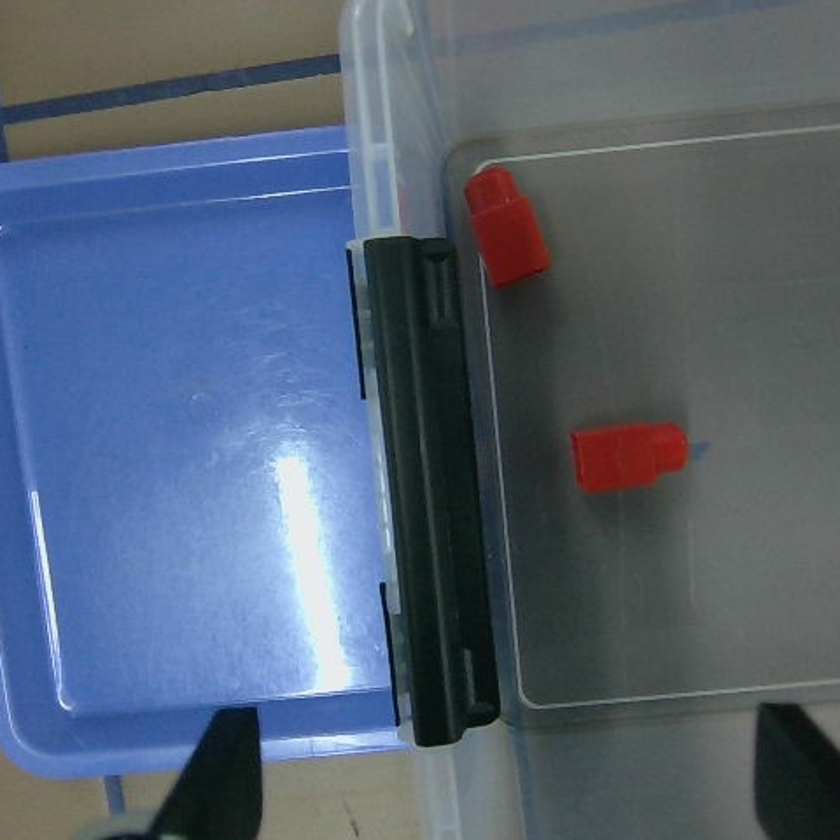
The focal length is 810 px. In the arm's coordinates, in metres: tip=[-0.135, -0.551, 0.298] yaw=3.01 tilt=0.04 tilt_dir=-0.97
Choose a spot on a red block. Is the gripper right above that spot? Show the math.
Red block: at (504, 223)
Spot straight below the gripper: (493, 552)
Gap right in the image ≈ 0.010 m
Gap up in the image ≈ 0.138 m
Image right, in the arm's axes = (cos(yaw), sin(yaw)) = (cos(3.01), sin(3.01)) = (-0.991, 0.131)
Image up, in the arm's axes = (-sin(yaw), cos(yaw)) = (-0.131, -0.991)
Move = gap right * image right + gap up * image up = 0.010 * (-0.991, 0.131) + 0.138 * (-0.131, -0.991) = (-0.028, -0.135) m
Target = tip + move = (-0.135, -0.551) + (-0.028, -0.135) = (-0.163, -0.686) m
Length of the move = sqrt((-0.028)^2 + (-0.135)^2) = 0.138 m
Lined up (within 0.02 m)? 0.138 >= 0.02, so no
